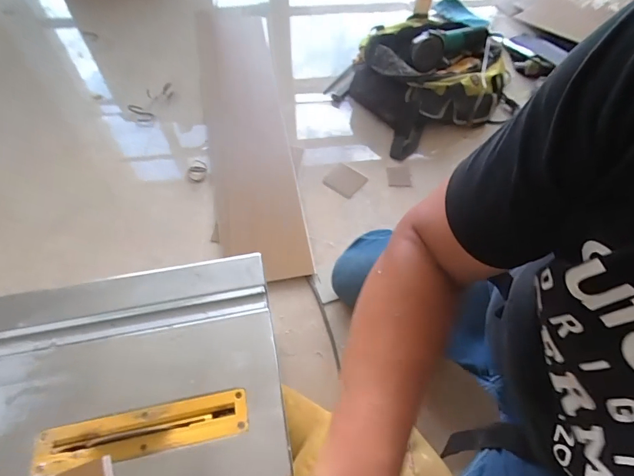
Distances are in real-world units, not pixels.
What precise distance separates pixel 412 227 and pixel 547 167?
0.126 metres

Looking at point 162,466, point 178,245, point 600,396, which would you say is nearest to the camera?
point 600,396

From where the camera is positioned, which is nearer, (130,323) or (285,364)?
(130,323)

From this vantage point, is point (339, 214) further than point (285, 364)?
Yes

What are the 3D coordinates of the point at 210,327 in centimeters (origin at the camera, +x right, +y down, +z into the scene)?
(-14.6, 12.2, 50.9)

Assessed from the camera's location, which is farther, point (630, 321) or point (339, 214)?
point (339, 214)

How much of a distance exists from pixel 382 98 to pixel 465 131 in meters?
0.292

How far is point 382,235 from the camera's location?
0.760m

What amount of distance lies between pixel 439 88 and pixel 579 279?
1000 mm

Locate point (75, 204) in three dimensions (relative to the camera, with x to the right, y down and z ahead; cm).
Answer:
(-58.6, -8.0, 89.8)

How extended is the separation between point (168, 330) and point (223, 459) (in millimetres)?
177

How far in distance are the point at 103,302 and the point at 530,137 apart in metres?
0.544

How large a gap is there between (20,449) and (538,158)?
598mm

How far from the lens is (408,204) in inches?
39.15

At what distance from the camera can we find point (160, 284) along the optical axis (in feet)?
1.774

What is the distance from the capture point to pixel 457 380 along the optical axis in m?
0.656

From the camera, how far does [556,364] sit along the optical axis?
0.872 feet

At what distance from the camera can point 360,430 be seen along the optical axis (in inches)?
10.80

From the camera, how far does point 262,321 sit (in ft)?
1.682

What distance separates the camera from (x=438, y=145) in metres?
1.121

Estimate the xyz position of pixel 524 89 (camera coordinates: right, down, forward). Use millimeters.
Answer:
(742, -529, 1325)

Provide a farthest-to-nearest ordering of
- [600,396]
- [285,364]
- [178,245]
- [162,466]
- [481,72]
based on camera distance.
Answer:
[481,72], [178,245], [285,364], [162,466], [600,396]

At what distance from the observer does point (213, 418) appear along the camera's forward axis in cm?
44.9
